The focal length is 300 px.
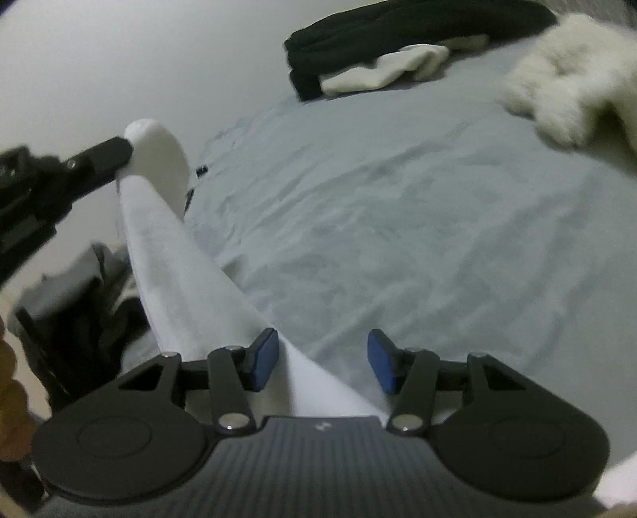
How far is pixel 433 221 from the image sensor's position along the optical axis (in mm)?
174

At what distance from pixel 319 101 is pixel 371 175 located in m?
0.361

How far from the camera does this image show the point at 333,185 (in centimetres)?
25.6

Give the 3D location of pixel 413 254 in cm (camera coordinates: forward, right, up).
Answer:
(16.4, 5.2, 0.7)

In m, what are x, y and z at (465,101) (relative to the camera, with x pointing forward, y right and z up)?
(0.261, 0.157, 0.180)

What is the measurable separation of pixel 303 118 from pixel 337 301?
0.400 meters

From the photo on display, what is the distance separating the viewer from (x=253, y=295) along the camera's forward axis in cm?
20.6

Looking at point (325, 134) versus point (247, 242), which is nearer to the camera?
point (247, 242)

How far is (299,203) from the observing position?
0.260 metres

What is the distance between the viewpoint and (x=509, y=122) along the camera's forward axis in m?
0.202

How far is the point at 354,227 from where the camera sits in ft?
0.670

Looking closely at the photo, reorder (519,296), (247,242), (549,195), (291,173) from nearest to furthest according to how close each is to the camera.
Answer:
(519,296)
(549,195)
(247,242)
(291,173)

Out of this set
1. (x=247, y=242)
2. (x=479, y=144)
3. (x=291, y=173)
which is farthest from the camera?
(x=291, y=173)

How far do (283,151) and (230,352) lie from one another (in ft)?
1.134

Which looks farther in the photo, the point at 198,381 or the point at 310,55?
the point at 310,55

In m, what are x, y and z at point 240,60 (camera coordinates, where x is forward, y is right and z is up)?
(1.148, -0.393, 0.991)

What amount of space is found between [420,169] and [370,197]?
0.047 meters

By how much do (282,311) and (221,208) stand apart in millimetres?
223

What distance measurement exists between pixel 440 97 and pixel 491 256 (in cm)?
25.2

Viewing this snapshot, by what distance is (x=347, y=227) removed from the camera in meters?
0.207

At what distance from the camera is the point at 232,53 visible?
3.649ft

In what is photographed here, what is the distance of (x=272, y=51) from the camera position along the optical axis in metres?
1.176

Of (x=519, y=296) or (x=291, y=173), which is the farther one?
(x=291, y=173)
